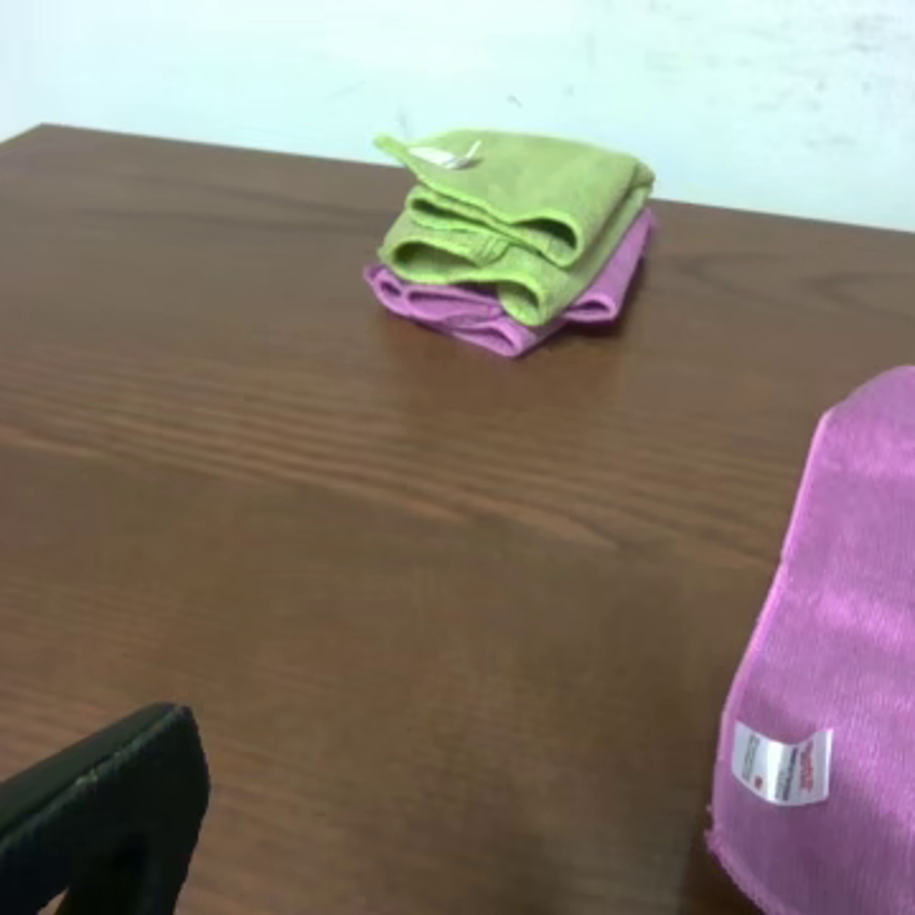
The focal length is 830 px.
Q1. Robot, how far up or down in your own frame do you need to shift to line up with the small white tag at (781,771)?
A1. Down by 13.0 cm

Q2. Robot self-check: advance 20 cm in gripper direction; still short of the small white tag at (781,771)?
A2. No

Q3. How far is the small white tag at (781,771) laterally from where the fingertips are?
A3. Right by 6.6 cm

